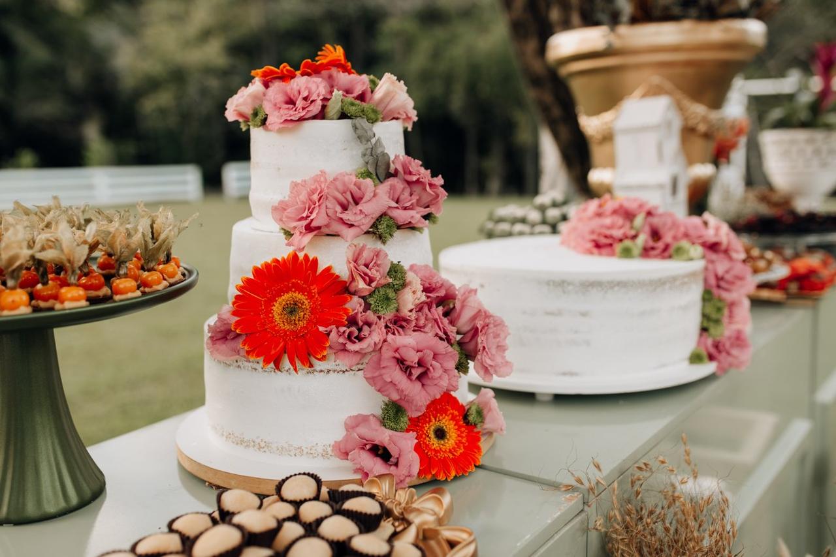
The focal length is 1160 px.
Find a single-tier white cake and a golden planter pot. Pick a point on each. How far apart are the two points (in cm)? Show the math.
Single-tier white cake: at (582, 306), depth ≈ 140.3 cm
Golden planter pot: at (654, 73), depth ≈ 174.8 cm
Difference in the image plane ≈ 37.7 cm
Depth difference = 174.8 − 140.3 = 34.5 cm
Total distance = √(difference in the image plane² + depth difference²) = √(37.7² + 34.5²) = 51.1 cm
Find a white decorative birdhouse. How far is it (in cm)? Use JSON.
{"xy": [651, 154], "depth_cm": 170.8}
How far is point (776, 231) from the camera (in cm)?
216.7
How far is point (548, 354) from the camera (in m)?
1.426
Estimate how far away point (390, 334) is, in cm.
115.6
